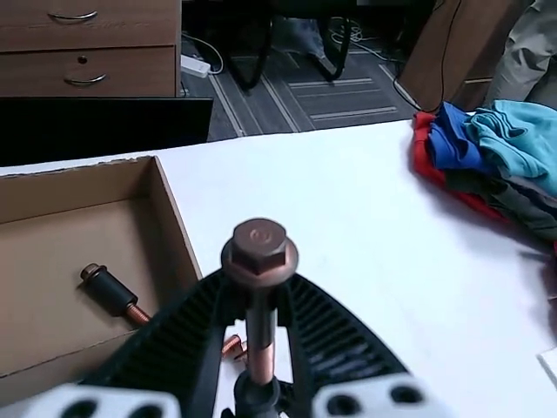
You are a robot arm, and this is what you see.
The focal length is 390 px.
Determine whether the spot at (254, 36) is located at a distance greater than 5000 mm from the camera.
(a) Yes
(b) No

(b)

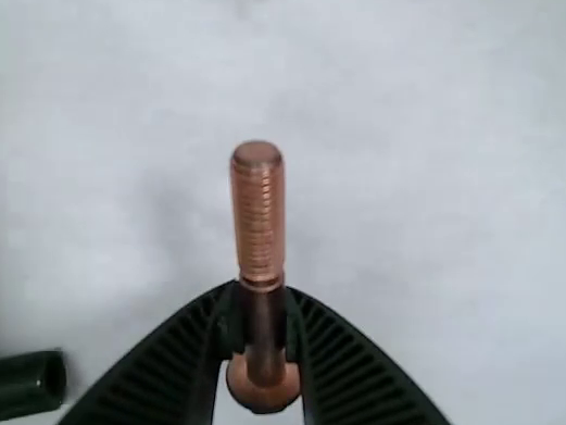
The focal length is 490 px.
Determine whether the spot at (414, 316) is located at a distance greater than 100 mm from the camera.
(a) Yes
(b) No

(a)

